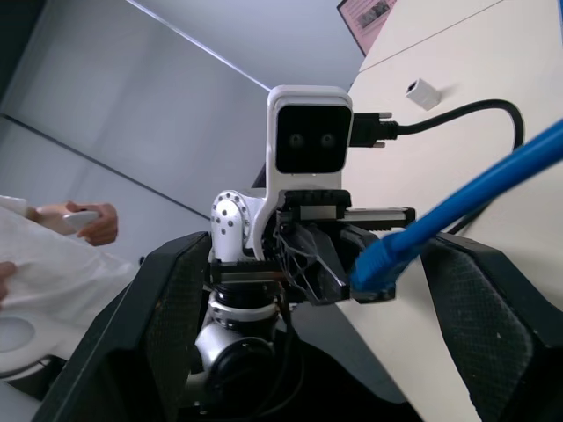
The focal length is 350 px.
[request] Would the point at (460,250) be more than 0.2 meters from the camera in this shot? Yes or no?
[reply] No
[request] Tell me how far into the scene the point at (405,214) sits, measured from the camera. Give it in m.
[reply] Approx. 0.205 meters
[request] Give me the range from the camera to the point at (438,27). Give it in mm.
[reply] Approx. 476 millimeters
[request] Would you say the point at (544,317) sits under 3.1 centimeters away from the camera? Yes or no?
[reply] No
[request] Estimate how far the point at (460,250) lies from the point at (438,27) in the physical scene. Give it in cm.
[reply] Approx. 51.1 centimeters
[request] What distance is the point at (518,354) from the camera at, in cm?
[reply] Approx. 6.0 centimeters
